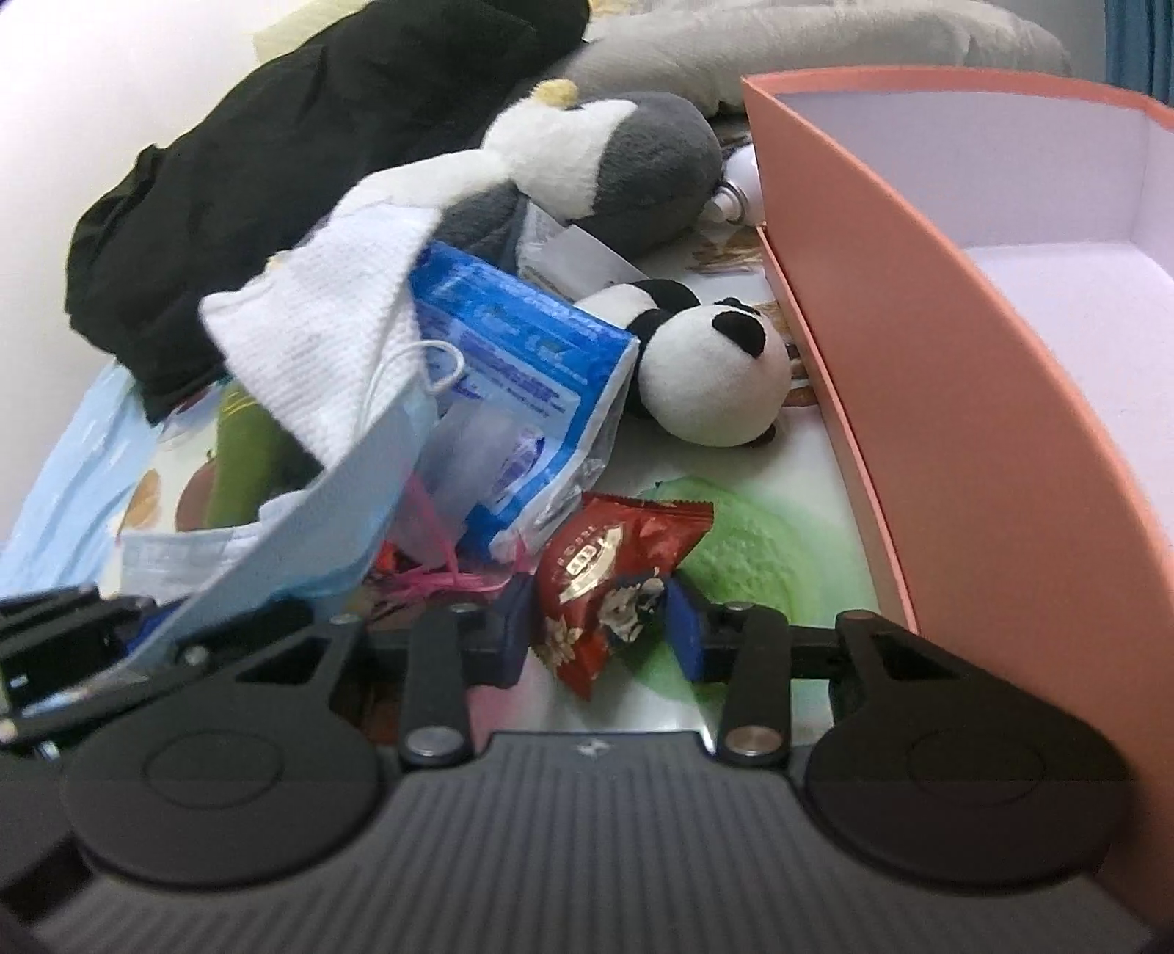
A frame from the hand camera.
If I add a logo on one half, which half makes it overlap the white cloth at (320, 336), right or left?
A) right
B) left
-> B
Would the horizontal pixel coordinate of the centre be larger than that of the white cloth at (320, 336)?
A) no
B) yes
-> B
